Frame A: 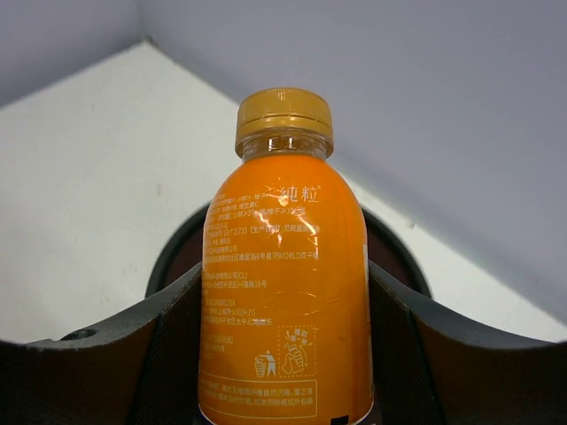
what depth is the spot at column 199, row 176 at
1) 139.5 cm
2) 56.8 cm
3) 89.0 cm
2
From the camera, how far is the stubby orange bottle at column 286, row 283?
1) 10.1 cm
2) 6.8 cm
1
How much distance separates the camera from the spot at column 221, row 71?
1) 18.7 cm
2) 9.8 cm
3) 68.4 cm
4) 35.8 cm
3
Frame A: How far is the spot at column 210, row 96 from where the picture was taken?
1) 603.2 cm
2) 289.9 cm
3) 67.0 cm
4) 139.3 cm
3
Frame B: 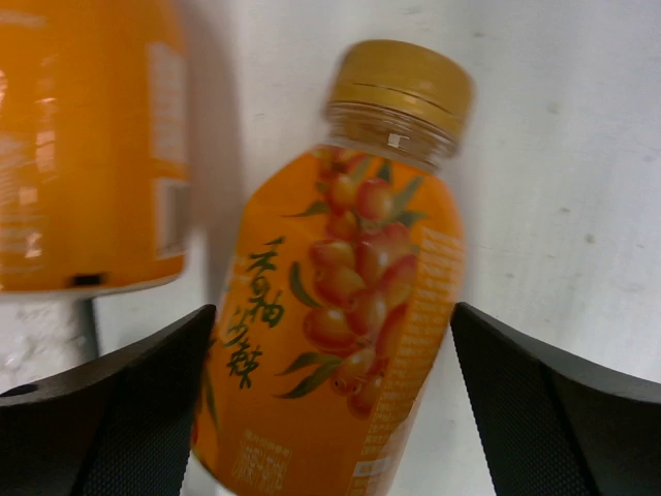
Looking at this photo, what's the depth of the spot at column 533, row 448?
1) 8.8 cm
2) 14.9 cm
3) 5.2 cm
1
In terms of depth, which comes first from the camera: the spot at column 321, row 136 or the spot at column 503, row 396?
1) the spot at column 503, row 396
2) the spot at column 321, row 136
1
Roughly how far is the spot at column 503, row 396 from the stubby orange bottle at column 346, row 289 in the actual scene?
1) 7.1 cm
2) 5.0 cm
2
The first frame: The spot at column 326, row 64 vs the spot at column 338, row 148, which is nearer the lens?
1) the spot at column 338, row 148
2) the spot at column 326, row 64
2
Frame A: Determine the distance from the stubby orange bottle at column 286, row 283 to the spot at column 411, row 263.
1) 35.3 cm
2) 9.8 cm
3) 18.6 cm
3
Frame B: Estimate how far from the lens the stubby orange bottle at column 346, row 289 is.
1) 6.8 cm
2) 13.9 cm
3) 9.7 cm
3
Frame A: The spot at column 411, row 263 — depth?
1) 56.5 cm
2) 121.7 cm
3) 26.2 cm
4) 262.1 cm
3
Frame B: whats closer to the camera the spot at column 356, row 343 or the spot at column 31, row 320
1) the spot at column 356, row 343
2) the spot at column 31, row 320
1
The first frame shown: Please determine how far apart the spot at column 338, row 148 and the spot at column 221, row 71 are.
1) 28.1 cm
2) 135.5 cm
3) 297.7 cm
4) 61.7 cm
1
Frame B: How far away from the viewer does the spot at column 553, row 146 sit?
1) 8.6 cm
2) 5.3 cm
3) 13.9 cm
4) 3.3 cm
3
